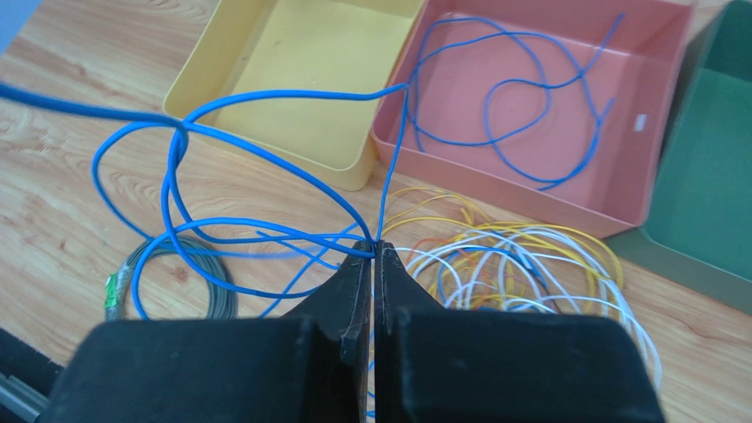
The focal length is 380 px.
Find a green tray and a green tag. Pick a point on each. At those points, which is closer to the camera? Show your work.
Green tray: at (690, 242), depth ≈ 29.6 cm
Green tag: at (110, 301), depth ≈ 33.1 cm
Comparison: 29.6 < 33.1
Answer: green tray
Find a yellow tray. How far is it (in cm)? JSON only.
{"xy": [306, 44], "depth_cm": 39.0}
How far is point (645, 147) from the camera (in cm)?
26.5
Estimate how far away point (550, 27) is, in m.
0.350
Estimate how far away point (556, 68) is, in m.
0.349
